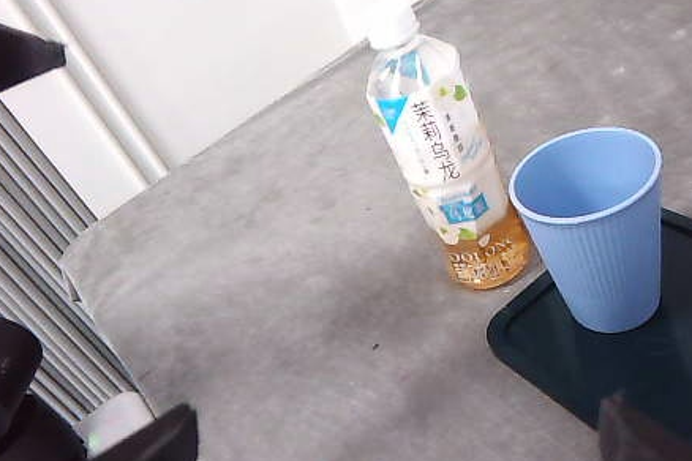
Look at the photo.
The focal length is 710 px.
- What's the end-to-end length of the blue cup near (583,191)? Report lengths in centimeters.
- Probably 12cm.
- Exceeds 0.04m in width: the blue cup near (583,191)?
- Yes
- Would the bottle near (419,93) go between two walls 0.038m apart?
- No
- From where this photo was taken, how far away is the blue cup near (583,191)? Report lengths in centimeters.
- Roughly 44cm.
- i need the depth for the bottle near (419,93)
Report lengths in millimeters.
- It's 402mm away.
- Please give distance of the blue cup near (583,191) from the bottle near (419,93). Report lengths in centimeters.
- Estimated: 12cm.
